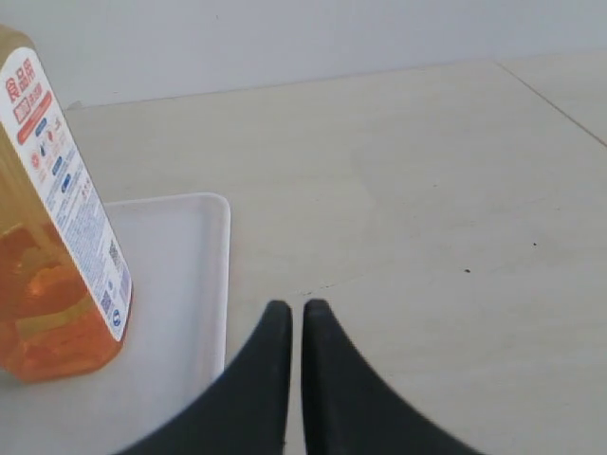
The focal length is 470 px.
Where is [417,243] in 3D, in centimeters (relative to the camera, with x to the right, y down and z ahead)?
(9.4, 2.9, 38.2)

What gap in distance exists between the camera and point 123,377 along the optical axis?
0.300 meters

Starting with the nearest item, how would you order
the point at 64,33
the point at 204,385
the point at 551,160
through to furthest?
1. the point at 204,385
2. the point at 551,160
3. the point at 64,33

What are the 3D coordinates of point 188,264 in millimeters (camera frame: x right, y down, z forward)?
(-92, 46, 379)

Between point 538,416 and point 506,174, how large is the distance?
24.8cm

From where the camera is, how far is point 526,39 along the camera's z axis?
2.218 ft

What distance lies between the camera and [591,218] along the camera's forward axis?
0.391m

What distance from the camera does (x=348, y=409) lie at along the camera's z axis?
0.071 meters

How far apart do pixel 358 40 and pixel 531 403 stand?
50.5cm

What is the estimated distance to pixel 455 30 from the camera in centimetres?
65.2

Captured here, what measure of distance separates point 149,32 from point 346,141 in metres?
0.289

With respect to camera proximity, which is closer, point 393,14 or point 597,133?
point 597,133

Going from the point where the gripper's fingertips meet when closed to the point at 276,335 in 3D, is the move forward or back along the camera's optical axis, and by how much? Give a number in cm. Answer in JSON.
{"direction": "back", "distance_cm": 2.4}

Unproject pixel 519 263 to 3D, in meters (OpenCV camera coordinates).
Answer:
(0.164, 0.042, 0.356)

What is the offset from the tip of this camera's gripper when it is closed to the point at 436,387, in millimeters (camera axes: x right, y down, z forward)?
(81, 75, 160)

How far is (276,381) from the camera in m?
0.079

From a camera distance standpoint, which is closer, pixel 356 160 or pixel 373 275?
pixel 373 275

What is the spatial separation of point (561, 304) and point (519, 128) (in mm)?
257

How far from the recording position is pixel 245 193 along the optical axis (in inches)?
17.94

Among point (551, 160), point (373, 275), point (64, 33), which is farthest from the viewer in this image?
point (64, 33)

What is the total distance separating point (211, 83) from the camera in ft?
2.116

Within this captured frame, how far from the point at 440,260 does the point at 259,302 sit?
0.472 ft

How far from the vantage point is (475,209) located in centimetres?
41.2

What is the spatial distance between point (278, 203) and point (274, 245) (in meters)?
0.061

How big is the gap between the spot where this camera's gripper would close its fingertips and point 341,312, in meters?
0.216

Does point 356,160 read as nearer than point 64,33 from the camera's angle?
Yes

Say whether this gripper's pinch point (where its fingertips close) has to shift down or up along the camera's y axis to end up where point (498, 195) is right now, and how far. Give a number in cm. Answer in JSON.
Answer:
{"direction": "up", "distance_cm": 4.3}
